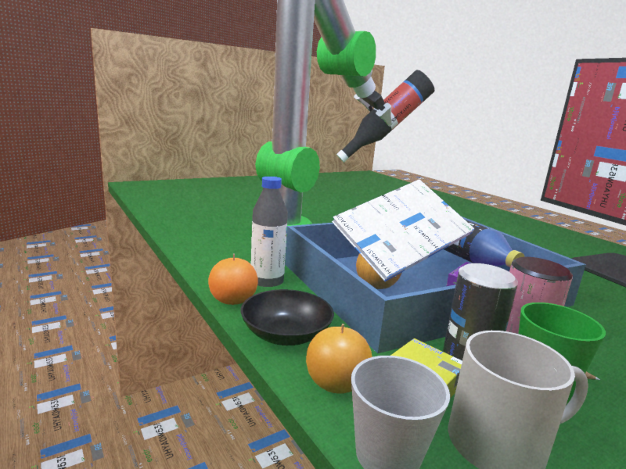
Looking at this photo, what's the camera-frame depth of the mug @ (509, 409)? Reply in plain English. In camera coordinates, the mug @ (509, 409) has a depth of 358 mm.
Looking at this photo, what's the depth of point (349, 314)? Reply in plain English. In camera coordinates, point (349, 314) has a depth of 600 mm.
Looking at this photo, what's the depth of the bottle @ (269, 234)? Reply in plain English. In camera coordinates, the bottle @ (269, 234) has a depth of 672 mm.
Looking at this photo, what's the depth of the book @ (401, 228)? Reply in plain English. In camera coordinates, the book @ (401, 228) has a depth of 706 mm.
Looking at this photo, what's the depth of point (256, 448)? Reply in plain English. In camera coordinates, point (256, 448) has a depth of 1366 mm.
